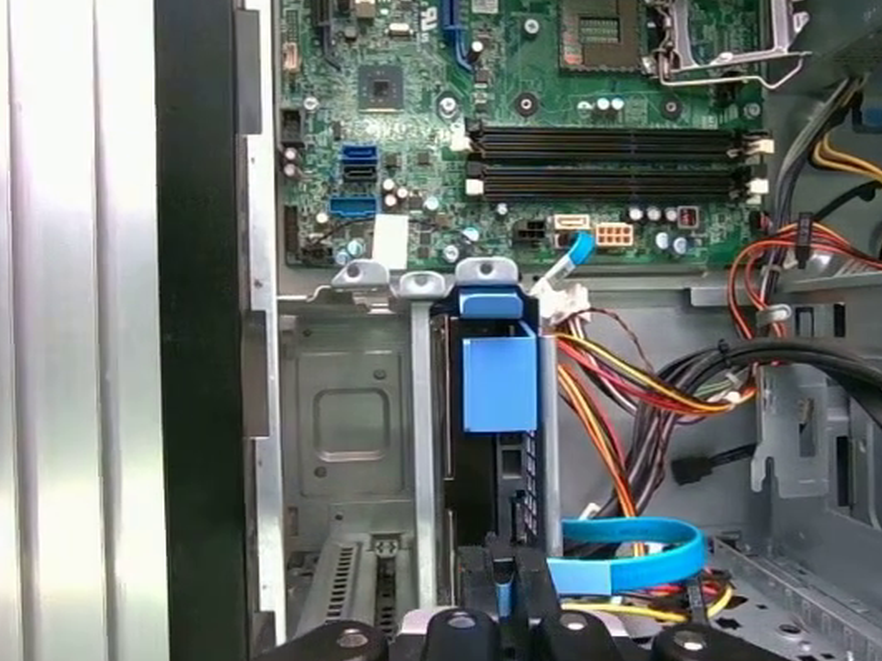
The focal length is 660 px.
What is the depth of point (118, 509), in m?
0.322
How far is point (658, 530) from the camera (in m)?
0.212
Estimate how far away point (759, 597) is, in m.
0.284
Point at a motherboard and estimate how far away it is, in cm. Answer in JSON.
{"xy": [482, 93], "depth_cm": 32.2}
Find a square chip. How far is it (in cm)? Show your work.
Pixel: (600, 19)
Edges: (560, 32), (637, 32)
Apparent span = 637 - 560 = 77 px
Actual span ~ 3.9 cm
Distance from the camera = focal length * actual span / apparent span = 660 * 3.9 / 77 = 33.4 cm
